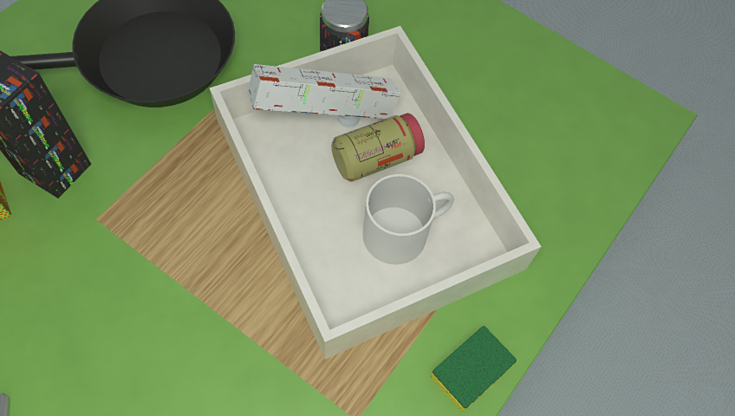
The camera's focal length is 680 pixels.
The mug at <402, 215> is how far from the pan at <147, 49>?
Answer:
About 19.1 inches.
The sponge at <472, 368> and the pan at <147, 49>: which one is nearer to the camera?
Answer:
The sponge.
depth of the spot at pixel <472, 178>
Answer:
About 37.7 inches.
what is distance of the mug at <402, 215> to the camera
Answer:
About 37.5 inches.
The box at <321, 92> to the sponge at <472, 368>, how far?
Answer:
About 16.5 inches.
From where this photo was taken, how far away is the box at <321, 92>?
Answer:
About 37.1 inches.
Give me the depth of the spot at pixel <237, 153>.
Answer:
About 36.3 inches.
